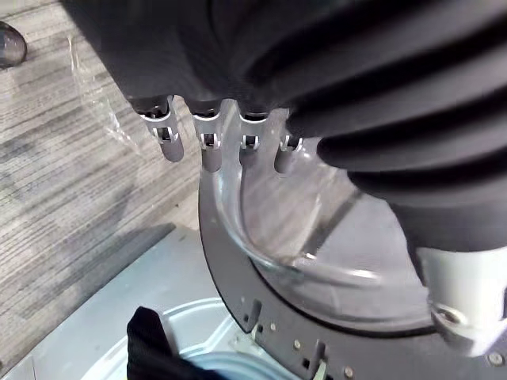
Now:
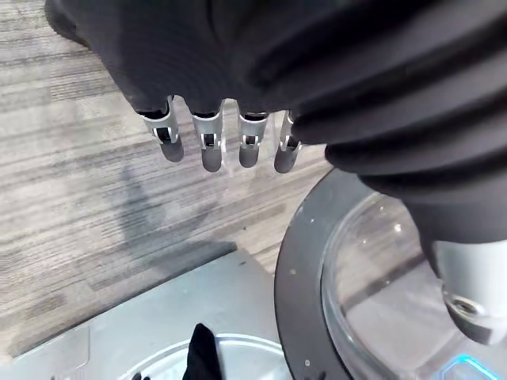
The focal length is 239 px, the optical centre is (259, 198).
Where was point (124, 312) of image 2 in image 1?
[66, 328]
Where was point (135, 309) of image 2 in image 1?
[76, 321]
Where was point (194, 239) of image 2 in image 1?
[124, 230]
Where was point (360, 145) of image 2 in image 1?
on the gripper
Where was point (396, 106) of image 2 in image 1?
on the gripper
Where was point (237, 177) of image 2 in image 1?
[147, 153]
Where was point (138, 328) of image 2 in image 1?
[82, 337]
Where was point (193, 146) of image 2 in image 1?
[77, 130]
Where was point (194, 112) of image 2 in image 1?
on the gripper
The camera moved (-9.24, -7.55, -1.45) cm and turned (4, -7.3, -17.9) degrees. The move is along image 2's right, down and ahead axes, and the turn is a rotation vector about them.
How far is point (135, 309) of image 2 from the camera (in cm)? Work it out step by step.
In image 1: (76, 321)
Lens distortion: small
With the camera's turn undone = (76, 321) rotated by (-4, 7.3, 17.9) degrees = (87, 275)
Parallax in x = 87 − 135 = -48 px
Pixels from centre = 87 − 259 = -172 px
Depth = (focal length × move right − pixels from centre × move ahead) / parallax = (239 × (-9.24) − (-172) × (-1.45)) / (-48) = (-2208.36 − 249.4) / (-48) = -2457.76 / (-48) = 51.2 cm
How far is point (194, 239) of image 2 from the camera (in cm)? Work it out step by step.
In image 1: (124, 230)
Lens distortion: small
With the camera's turn undone = (124, 230) rotated by (-4, 7.3, 17.9) degrees = (155, 208)
Parallax in x = 155 − 194 = -39 px
Pixels from centre = 155 − 259 = -104 px
Depth = (focal length × move right − pixels from centre × move ahead) / parallax = (239 × (-9.24) − (-104) × (-1.45)) / (-39) = (-2208.36 − 150.8) / (-39) = -2359.16 / (-39) = 60.5 cm
